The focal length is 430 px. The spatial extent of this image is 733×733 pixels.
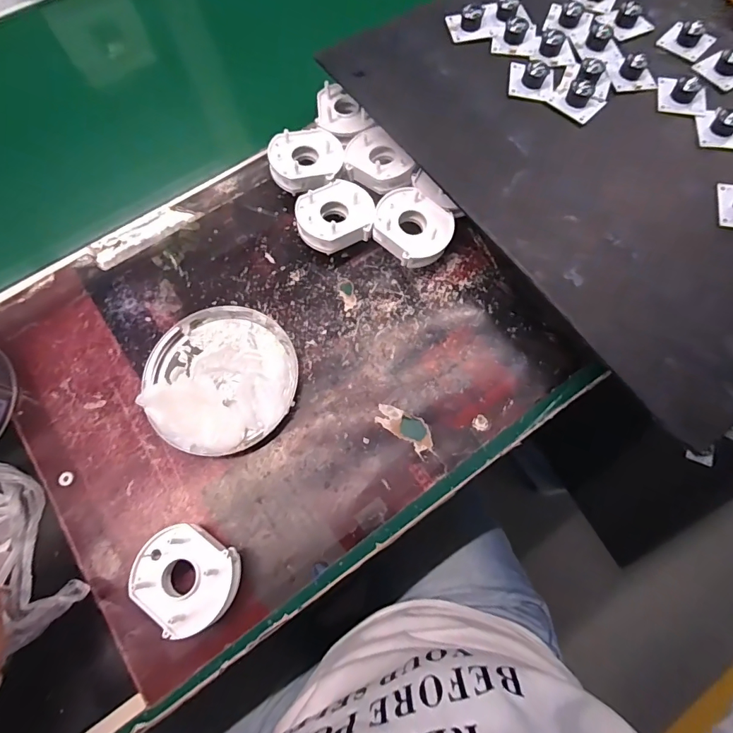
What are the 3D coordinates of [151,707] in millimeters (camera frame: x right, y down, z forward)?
(-149, 235, 296)

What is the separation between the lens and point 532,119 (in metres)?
0.392

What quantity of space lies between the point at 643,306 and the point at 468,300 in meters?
0.137

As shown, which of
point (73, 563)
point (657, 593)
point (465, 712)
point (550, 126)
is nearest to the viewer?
point (465, 712)

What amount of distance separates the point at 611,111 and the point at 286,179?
12.18 inches

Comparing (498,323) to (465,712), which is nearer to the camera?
(465,712)

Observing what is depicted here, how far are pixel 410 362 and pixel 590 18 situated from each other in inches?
16.15

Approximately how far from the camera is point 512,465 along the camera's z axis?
93.8 cm

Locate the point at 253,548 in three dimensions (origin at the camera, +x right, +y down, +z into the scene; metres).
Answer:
(-0.087, 0.139, 0.327)

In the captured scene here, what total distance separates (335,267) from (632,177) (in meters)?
0.275

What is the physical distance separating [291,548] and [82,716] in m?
0.176

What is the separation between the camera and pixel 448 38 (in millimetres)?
432

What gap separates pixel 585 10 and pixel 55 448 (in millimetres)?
659

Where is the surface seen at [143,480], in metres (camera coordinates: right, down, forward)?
(-0.180, 0.092, 0.346)

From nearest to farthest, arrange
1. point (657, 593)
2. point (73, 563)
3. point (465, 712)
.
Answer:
point (465, 712)
point (73, 563)
point (657, 593)

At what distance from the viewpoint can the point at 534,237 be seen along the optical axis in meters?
0.351

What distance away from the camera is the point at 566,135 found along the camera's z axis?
384 millimetres

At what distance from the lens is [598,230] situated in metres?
0.352

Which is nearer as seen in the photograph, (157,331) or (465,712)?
(465,712)

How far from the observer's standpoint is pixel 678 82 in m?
0.395

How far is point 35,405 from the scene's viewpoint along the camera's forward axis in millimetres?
372

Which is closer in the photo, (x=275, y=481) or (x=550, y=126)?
(x=275, y=481)

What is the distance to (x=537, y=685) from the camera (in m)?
0.260
